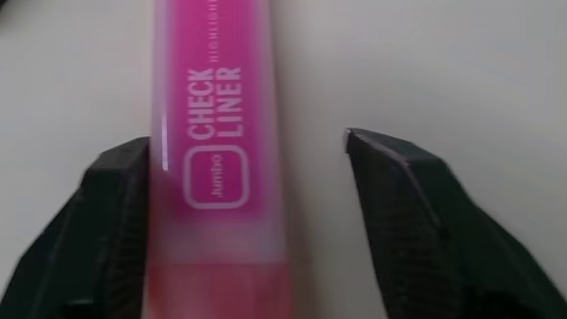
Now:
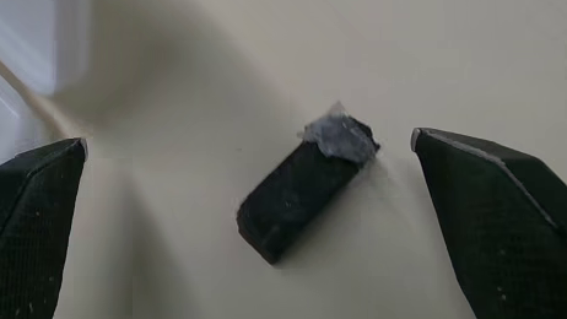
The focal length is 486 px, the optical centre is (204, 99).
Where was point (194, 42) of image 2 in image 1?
out of view
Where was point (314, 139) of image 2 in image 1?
out of view
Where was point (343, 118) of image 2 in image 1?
out of view
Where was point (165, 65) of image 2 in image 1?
out of view
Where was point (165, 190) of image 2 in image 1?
out of view
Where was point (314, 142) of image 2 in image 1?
out of view
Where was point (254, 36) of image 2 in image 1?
out of view
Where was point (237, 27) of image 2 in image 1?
out of view
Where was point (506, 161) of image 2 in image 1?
on the gripper
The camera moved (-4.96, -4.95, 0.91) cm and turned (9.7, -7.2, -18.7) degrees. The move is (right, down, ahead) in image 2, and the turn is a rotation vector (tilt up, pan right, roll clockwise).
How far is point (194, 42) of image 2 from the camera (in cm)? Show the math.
Same point in image 1: out of view, so can't triangulate
Depth ≈ 14.7 cm
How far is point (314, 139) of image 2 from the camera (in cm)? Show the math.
Same point in image 1: out of view, so can't triangulate
Depth ≈ 11.3 cm
